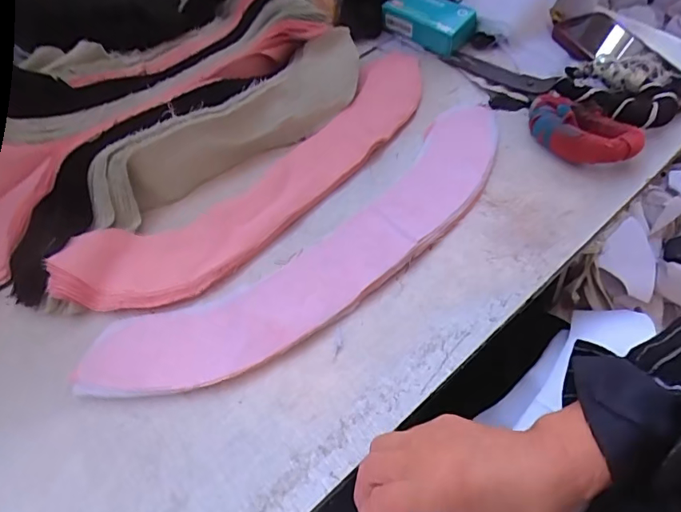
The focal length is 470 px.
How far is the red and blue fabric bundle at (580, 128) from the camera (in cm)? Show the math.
Edge pixels: (529, 110), (643, 147)
Actual span ~ 11.9 cm
Apparent span = sqrt((643 - 529)**2 + (147 - 110)**2) = 120 px
Depth = focal length * actual span / apparent span = 470 * 11.9 / 120 = 46.6 cm
